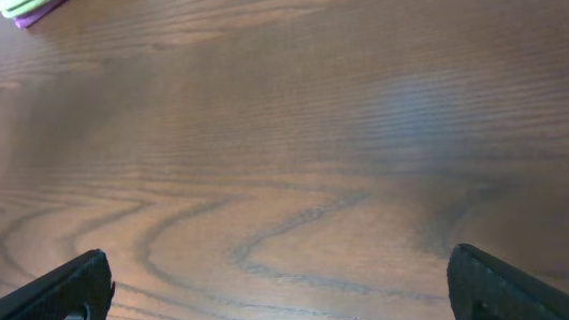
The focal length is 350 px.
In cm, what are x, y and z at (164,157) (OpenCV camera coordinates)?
(-11.5, -0.3, 33.0)

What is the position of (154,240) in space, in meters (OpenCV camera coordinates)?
(-0.114, 0.070, 0.302)

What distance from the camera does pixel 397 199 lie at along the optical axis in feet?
0.79

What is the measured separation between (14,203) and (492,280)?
477 millimetres

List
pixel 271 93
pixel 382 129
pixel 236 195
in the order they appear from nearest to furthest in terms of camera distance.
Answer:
pixel 382 129 < pixel 236 195 < pixel 271 93

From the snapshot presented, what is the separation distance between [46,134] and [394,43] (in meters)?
0.41

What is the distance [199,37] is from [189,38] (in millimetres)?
13

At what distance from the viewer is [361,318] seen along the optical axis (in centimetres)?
22.4

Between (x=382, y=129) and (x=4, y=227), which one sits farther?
(x=4, y=227)

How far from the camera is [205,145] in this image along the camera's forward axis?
31.7 centimetres

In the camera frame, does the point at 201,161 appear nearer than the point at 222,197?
No

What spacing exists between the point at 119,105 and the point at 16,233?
0.587 feet

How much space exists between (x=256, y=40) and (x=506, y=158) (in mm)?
235

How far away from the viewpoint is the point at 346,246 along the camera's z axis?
24.3 centimetres

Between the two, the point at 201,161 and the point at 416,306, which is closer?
the point at 416,306

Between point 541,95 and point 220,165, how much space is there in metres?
0.24

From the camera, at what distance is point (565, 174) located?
212 millimetres

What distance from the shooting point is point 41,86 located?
455 millimetres

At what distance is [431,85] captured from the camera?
259 millimetres

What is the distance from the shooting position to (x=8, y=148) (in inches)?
17.07

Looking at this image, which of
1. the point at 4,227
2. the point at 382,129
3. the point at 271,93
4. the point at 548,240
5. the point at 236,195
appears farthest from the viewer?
the point at 4,227

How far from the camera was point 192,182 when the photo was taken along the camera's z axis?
0.31 metres

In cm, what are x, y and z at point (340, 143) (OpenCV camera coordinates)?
(4.3, -1.3, 27.0)
